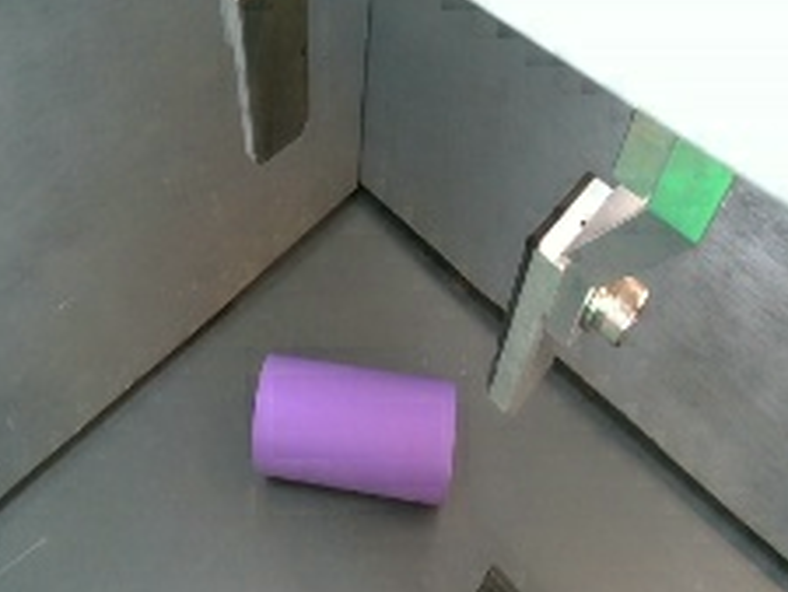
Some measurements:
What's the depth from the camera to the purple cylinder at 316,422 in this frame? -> The camera is 0.273 m from the purple cylinder at 316,422.
